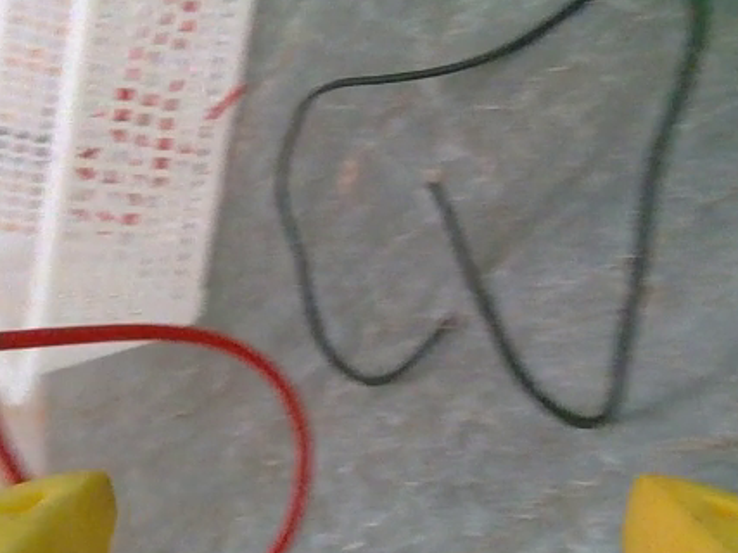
The camera sees the point at (351, 519) at a depth of 0.293 metres.
The point at (220, 379) is at a depth of 0.396 metres.
The depth of the point at (381, 133) is 0.292 metres.
The depth of the point at (45, 524) is 0.076 metres.
The point at (610, 38) has a depth from the camera of 0.206 metres.
Of the pair the point at (419, 483) and the point at (623, 436), the one farther out is the point at (419, 483).
Taking depth into account, the point at (610, 38) and the point at (220, 379) are 0.283 metres apart.
